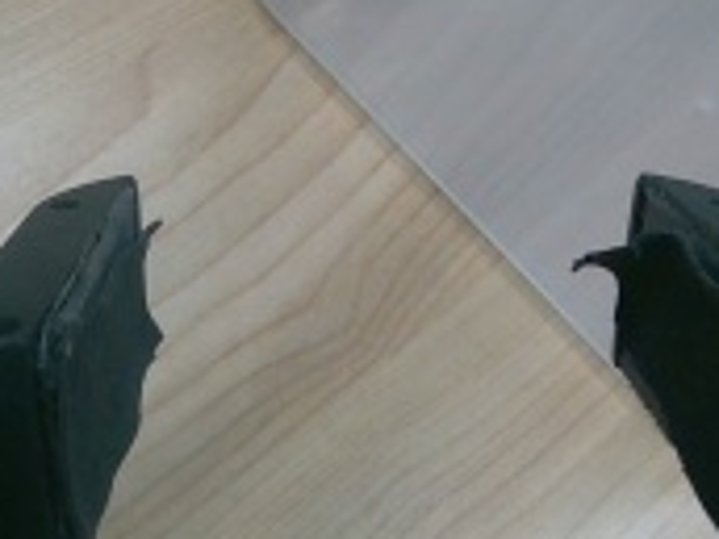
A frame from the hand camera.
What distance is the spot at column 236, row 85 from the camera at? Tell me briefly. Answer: Looks like 19.9 centimeters.
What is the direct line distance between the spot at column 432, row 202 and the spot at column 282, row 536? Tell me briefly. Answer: Somewhere around 7.9 centimeters.
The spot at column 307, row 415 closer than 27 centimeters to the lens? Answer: yes
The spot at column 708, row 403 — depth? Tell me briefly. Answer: The depth is 9.3 centimeters.
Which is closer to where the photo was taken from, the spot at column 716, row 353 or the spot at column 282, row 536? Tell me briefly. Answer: Looks like the spot at column 716, row 353.
